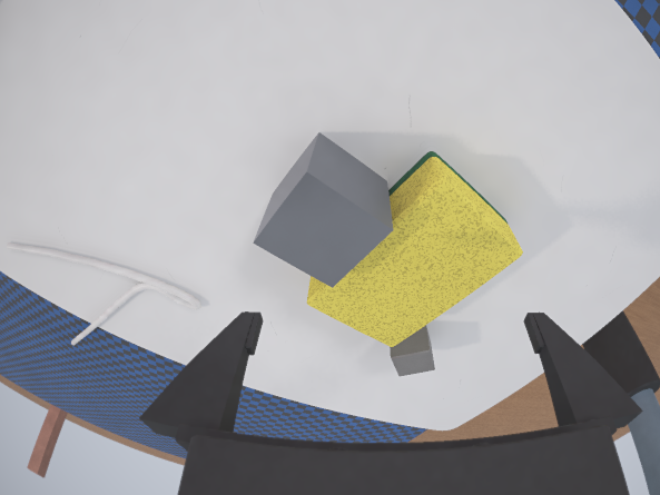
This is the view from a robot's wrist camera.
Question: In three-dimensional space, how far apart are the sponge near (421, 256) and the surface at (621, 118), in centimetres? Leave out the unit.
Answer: 14.7

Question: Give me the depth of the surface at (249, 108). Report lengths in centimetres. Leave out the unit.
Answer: 16.7

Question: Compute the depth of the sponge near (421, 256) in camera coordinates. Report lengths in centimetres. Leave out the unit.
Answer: 17.6

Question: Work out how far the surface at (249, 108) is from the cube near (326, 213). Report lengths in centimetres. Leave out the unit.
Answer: 7.1

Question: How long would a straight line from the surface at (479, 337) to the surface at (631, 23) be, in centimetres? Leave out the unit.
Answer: 25.6

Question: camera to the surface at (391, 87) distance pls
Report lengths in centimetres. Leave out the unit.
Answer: 15.6

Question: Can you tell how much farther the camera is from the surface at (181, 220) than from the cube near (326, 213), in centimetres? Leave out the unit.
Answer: 6.6

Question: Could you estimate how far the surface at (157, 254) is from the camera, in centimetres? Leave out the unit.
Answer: 23.5

